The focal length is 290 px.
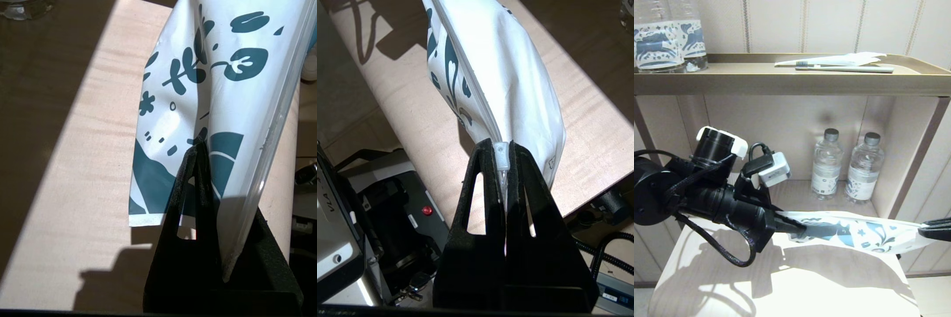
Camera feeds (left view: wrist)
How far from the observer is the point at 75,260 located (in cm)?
20.5

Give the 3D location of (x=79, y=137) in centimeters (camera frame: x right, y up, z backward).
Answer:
(-6.4, 1.7, -23.9)

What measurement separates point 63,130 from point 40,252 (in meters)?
0.095

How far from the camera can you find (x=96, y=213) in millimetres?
218

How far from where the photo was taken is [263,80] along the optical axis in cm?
8.2

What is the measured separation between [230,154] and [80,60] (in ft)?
0.733

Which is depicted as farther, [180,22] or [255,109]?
[180,22]

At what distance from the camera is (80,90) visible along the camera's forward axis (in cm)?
25.5

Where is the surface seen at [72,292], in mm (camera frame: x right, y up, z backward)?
(-59, -91, -198)

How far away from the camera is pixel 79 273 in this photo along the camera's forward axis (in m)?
0.203

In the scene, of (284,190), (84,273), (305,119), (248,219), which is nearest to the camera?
(248,219)

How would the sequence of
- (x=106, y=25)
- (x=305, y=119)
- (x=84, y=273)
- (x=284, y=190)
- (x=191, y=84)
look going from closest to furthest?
(x=191, y=84), (x=84, y=273), (x=284, y=190), (x=106, y=25), (x=305, y=119)

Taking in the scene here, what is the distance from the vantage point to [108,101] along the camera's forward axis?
0.253 meters

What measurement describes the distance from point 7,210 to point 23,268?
4.3cm

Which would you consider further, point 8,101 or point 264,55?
point 8,101

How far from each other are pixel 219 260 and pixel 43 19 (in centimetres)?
28.8

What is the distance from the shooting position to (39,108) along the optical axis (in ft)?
0.807

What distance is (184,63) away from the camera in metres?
0.136

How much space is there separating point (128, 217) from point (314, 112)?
4.021 feet

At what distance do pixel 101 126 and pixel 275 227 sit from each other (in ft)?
0.542

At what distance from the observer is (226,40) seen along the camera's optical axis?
0.326 feet

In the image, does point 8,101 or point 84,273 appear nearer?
point 84,273

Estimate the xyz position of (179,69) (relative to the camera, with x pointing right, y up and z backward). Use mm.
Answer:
(10, 42, -137)
